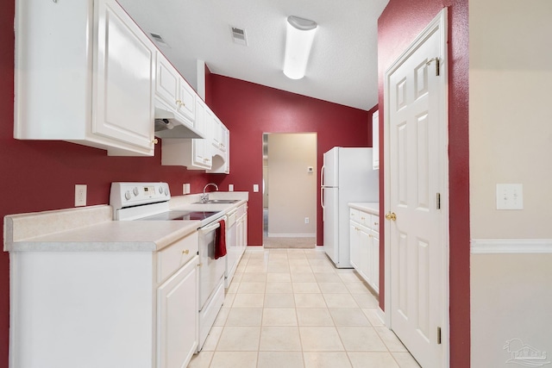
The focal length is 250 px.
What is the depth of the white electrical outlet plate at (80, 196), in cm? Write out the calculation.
Edge pixels: (81, 184), (80, 206)
Physical span ≈ 13.4 cm
Span in the image = sqrt((81 - 80)^2 + (206 - 184)^2) = 22 px
Distance from the camera = focal length * physical span / span in the image = 250 * 13.4 / 22 = 152.3 cm
